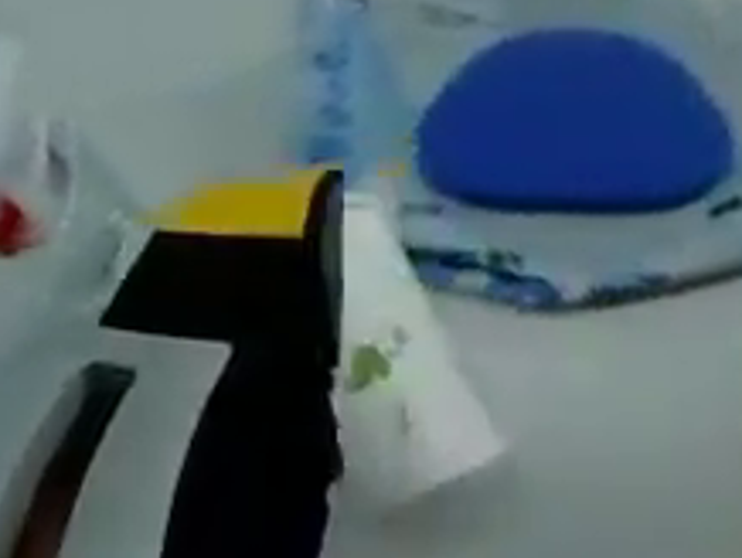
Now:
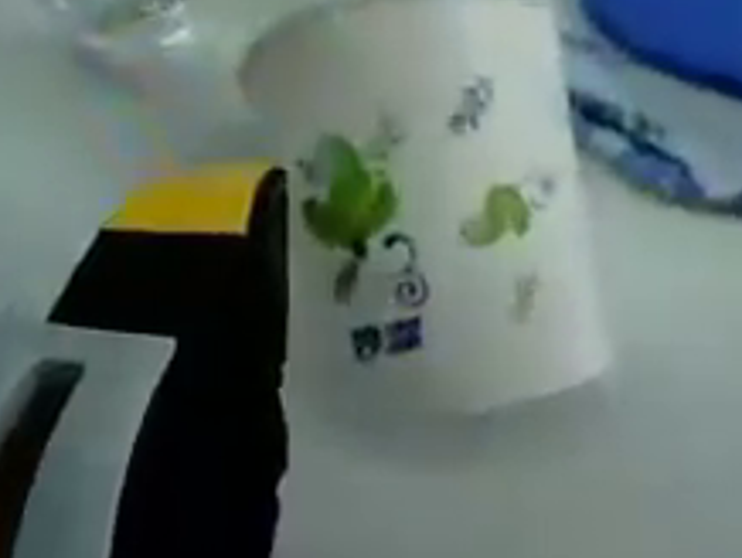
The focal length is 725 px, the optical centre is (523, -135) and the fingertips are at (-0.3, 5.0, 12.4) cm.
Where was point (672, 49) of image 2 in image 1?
[506, 191]
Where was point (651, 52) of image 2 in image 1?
[490, 198]
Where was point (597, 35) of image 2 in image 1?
[440, 198]
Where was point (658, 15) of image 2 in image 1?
[487, 167]
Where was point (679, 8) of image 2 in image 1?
[504, 155]
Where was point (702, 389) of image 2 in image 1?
[591, 461]
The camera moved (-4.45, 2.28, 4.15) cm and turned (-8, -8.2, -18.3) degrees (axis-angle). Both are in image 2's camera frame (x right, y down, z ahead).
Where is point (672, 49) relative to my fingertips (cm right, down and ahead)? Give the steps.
Match in image 1: (506, 191)
Lens distortion: too large to triangulate
Estimated depth ≈ 19.7 cm
Right of the camera ≈ 4.2 cm
Down from the camera ≈ 5.2 cm
Offset = (right, down, depth) - fingertips = (4.2, 5.2, 19.7) - (-0.3, 5.0, 12.4) = (4.5, 0.2, 7.3) cm
Would closing now pinch that exact spot? no
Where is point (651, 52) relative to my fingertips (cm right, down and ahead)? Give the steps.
Match in image 1: (490, 198)
Lens distortion: too large to triangulate
Estimated depth ≈ 19.7 cm
Right of the camera ≈ 3.6 cm
Down from the camera ≈ 5.3 cm
Offset = (right, down, depth) - fingertips = (3.6, 5.3, 19.7) - (-0.3, 5.0, 12.4) = (3.9, 0.3, 7.3) cm
Would closing now pinch that exact spot? no
